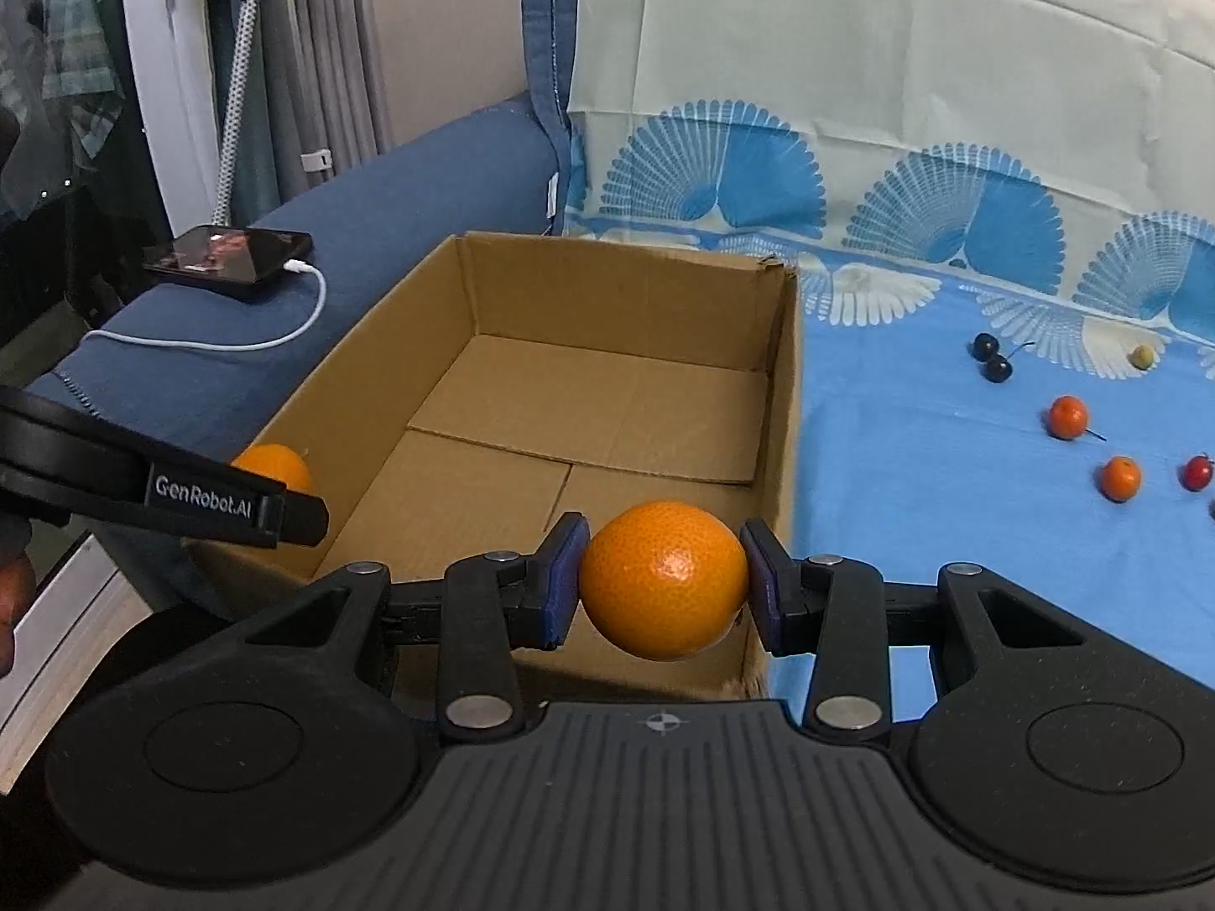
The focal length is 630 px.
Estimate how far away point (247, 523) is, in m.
0.136
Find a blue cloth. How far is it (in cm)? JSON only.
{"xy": [482, 170], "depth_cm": 61.9}
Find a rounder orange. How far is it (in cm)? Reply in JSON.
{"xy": [664, 580], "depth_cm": 11.3}
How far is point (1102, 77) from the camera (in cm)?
53.0
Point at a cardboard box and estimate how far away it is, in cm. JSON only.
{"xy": [529, 378], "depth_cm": 50.8}
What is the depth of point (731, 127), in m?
0.685
